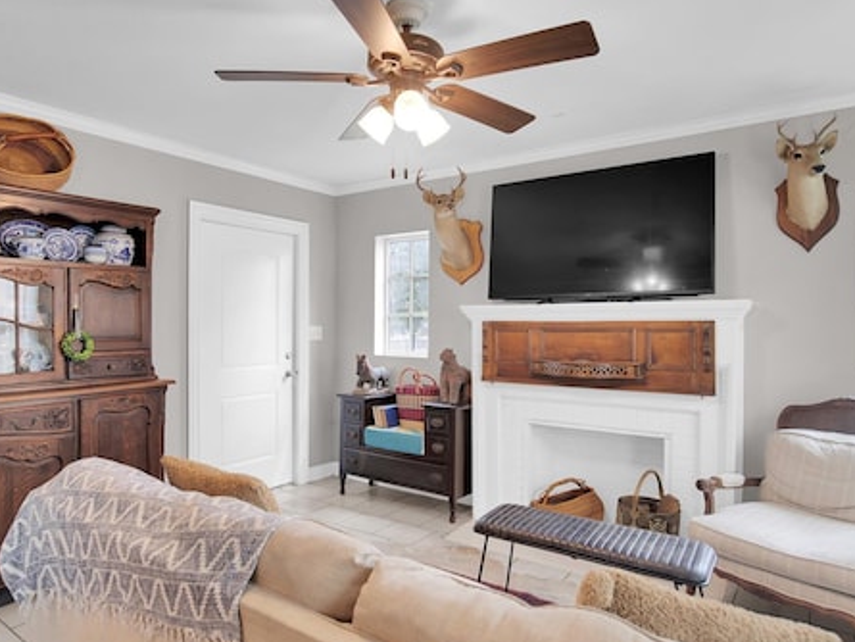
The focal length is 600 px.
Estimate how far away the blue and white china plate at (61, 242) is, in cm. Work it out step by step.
Edge pixels: (43, 244), (80, 244)
Real span: about 18.9 cm
Apparent span = 80 - 43 = 37 px
Depth = focal length * real span / apparent span = 600 * 18.9 / 37 = 306.5 cm
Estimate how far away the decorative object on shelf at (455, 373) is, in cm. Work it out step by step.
Edge pixels: (451, 348), (451, 404)
Real span: about 38.3 cm
Apparent span = 404 - 348 = 56 px
Depth = focal length * real span / apparent span = 600 * 38.3 / 56 = 410.4 cm
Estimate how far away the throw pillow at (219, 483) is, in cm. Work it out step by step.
Edge pixels: (162, 469), (275, 496)
Real span: about 34.3 cm
Apparent span = sqrt((275 - 162)^2 + (496 - 469)^2) = 116 px
Depth = focal length * real span / apparent span = 600 * 34.3 / 116 = 177.4 cm
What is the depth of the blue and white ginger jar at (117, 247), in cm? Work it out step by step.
Edge pixels: (94, 242), (135, 242)
Real span: about 23.0 cm
Apparent span = 135 - 94 = 41 px
Depth = focal length * real span / apparent span = 600 * 23.0 / 41 = 336.6 cm
